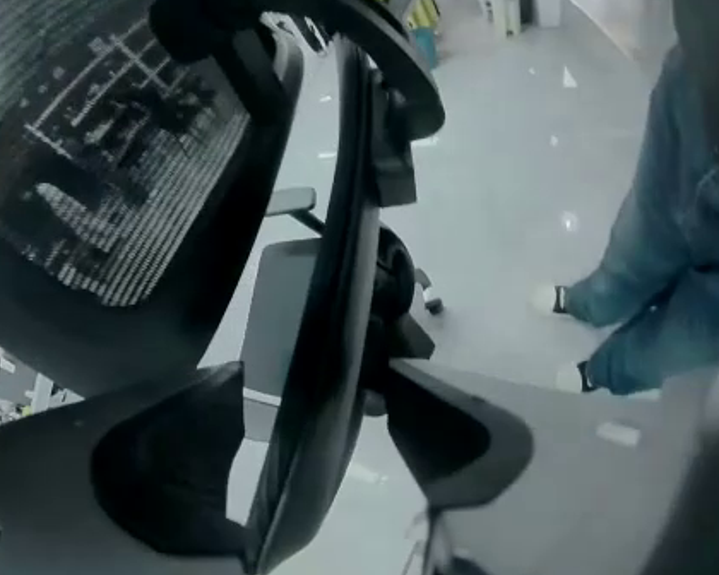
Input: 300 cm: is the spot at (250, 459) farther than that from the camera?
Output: no
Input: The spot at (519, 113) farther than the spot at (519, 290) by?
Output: 18.7 cm
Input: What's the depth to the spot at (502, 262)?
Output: 100.6 cm
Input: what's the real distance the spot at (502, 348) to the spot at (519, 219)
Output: 52.9 cm
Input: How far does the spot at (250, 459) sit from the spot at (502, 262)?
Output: 135.4 cm
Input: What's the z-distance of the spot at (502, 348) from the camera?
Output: 92.5 cm
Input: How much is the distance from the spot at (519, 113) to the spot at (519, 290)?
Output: 98.6 cm
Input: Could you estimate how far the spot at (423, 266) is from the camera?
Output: 111.4 cm
